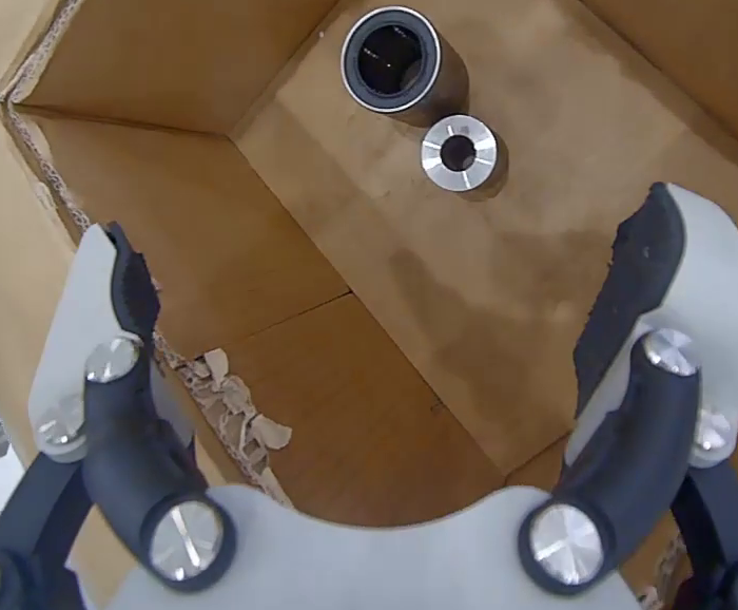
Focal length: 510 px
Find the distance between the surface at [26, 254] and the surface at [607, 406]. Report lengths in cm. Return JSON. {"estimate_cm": 23.3}
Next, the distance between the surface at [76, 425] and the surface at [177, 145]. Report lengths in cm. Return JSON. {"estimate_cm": 24.3}
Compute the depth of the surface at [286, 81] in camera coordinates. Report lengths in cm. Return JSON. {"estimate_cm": 31.9}
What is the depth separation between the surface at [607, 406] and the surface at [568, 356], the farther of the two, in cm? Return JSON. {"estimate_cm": 20.8}
